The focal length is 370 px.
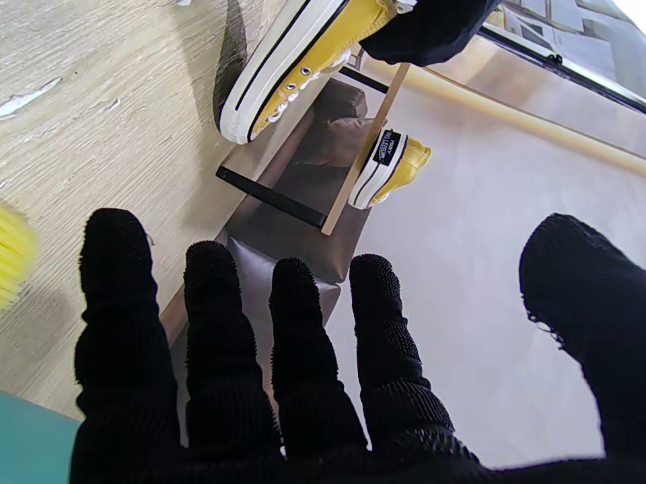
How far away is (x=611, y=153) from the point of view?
927mm

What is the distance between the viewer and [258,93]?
0.332m

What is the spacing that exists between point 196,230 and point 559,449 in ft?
1.954

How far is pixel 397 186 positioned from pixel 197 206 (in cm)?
25.6

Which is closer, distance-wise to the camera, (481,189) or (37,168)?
(37,168)

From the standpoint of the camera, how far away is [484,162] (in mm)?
829

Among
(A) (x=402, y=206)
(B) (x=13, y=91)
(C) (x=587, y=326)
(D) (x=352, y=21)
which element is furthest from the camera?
(A) (x=402, y=206)

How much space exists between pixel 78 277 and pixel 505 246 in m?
0.687

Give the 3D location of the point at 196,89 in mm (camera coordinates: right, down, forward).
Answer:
(-118, -142, 332)

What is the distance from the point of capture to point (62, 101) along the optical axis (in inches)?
7.64

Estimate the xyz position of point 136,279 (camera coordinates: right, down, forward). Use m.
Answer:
(-0.044, 0.009, 0.084)

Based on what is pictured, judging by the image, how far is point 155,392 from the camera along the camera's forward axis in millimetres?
74

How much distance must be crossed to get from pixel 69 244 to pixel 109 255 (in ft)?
0.714

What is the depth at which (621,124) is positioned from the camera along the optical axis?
3.288 ft

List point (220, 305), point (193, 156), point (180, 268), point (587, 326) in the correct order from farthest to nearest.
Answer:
point (180, 268) → point (193, 156) → point (220, 305) → point (587, 326)

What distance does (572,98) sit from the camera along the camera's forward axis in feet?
3.372

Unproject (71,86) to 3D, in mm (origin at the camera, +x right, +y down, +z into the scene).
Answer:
(-141, -87, 196)

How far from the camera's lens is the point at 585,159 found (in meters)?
0.895

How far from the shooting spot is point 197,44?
30.2 cm

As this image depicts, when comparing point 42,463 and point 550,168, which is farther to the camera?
point 550,168

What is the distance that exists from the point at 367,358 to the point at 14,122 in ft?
0.659

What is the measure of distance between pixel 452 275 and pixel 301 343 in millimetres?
595

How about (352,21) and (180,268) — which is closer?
(352,21)
